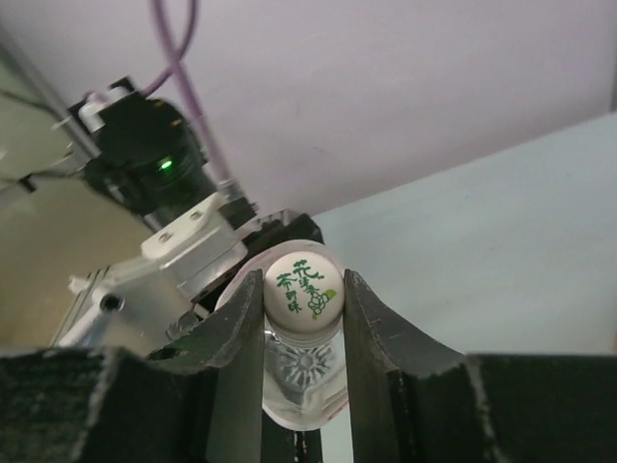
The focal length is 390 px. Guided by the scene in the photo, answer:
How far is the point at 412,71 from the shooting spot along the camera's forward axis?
74.1 cm

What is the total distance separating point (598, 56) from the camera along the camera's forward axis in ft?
2.418

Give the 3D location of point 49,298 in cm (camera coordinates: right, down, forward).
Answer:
(-79.4, 20.6, 118.7)

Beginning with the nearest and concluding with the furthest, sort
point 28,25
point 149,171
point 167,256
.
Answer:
point 167,256 < point 149,171 < point 28,25

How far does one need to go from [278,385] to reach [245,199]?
0.098 meters

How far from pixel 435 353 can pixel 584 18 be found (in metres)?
0.881

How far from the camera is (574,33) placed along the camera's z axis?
70.9 centimetres

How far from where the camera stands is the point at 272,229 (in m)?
0.266

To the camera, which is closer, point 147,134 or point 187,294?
point 187,294

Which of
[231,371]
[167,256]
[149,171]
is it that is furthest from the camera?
[149,171]

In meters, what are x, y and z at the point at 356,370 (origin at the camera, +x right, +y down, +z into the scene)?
(0.011, 0.033, 0.092)

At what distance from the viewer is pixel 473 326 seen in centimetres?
53.8

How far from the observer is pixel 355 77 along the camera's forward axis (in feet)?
2.436

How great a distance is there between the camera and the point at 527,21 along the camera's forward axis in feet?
2.276

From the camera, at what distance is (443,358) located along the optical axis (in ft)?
0.220

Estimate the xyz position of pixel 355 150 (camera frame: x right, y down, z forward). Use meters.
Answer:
(0.102, -0.175, 0.840)

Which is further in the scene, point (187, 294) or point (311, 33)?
point (311, 33)

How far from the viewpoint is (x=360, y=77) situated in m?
0.743

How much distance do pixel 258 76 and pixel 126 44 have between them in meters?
0.236

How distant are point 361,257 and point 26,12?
70.8 centimetres

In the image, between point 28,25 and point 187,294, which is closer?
point 187,294

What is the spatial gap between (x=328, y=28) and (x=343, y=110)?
0.507 ft

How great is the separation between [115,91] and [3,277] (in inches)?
38.06
